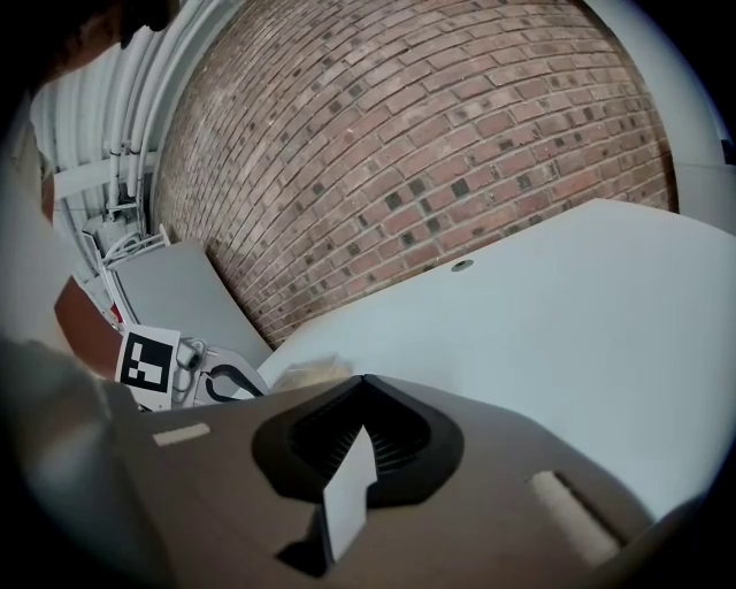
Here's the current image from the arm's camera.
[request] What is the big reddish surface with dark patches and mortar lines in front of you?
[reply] A brick wall
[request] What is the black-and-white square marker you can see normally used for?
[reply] Helping cameras track position
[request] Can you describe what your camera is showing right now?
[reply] A wide fisheye view shows a gripper in front of a white tabletop beside a red brick wall, with pale pipes and a square black-and-white marker on the left.
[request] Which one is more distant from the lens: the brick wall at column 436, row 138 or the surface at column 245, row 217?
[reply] The surface at column 245, row 217 is deeper.
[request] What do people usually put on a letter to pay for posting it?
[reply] A postage stamp
